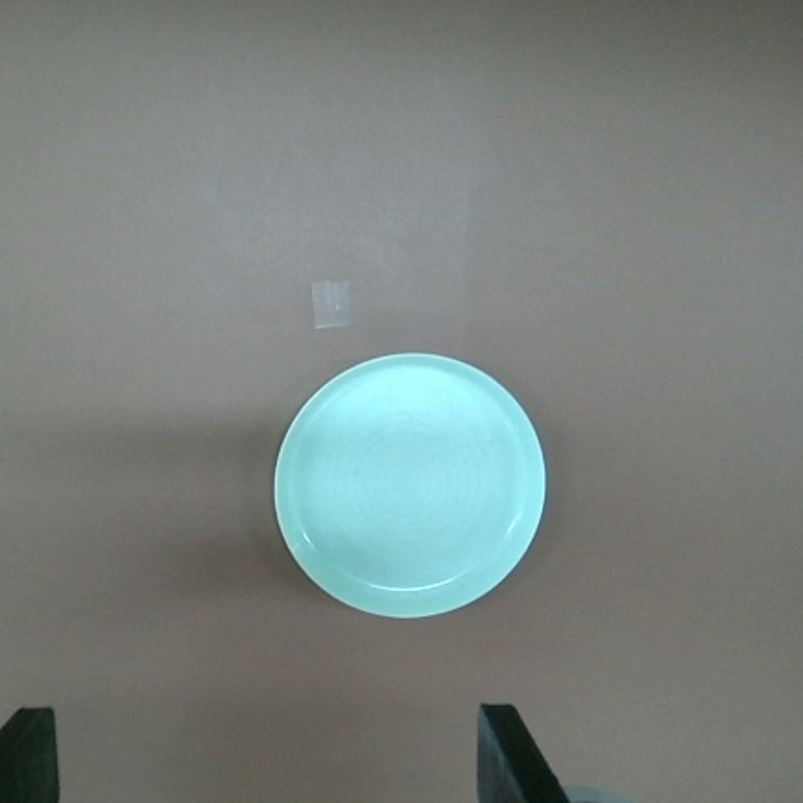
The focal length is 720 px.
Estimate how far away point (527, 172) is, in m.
0.46
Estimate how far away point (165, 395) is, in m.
0.49
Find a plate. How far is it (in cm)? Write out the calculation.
Position in the image: (410, 462)
Endpoints: (275, 486), (543, 486)
Size in pixels = 543 - 275 = 268 px
True size ≈ 18.3 cm
Depth = focal length * true size / size in pixels = 720 * 18.3 / 268 = 49.2 cm
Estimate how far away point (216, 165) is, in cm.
46.0
